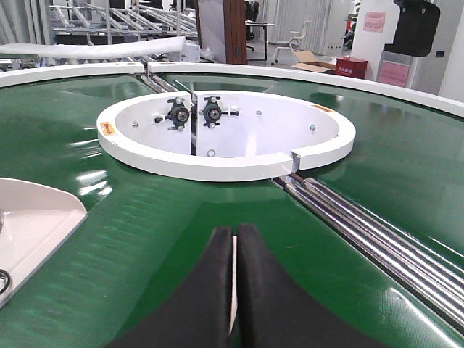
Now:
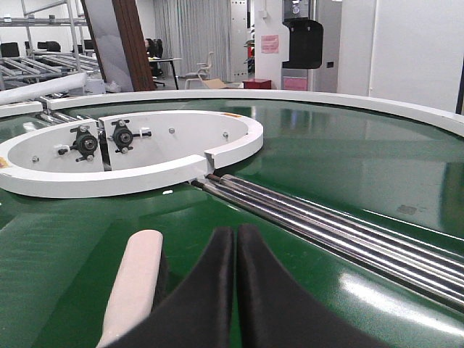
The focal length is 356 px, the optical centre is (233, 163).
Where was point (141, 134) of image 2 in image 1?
[229, 112]
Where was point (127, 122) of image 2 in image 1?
[219, 99]
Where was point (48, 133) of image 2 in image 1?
[148, 101]
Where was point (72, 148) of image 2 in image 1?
[166, 117]
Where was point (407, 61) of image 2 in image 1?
out of view
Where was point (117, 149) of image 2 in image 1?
[205, 123]
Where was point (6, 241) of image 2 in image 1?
[109, 207]
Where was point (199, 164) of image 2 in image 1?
[284, 163]
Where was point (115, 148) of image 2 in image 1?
[204, 122]
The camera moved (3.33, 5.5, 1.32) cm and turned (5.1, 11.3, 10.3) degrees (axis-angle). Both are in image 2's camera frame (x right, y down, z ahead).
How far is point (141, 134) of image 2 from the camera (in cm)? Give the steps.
Same point in image 1: (229, 112)
Lens distortion: small
Corrected for the turn = (229, 112) rotated by (-5.1, -11.3, -10.3) degrees = (152, 151)
Disparity in y = 151 - 134 = 17 px
Pixels from centre = 151 - 163 = -12 px
Depth = (focal length × move down - pixels from centre × move ahead) / disparity = (356 × 5.5 - (-12) × 1.32) / 17 = (1958 - (-15.84)) / 17 = 1973.84 / 17 = 116.1 cm
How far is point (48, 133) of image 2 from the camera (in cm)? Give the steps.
Same point in image 1: (148, 101)
Lens distortion: small
Corrected for the turn = (148, 101) rotated by (-5.1, -11.3, -10.3) degrees = (63, 154)
Disparity in y = 154 - 133 = 21 px
Pixels from centre = 154 - 163 = -9 px
Depth = (focal length × move down - pixels from centre × move ahead) / disparity = (356 × 5.5 - (-9) × 1.32) / 21 = (1958 - (-11.88)) / 21 = 1969.88 / 21 = 93.8 cm
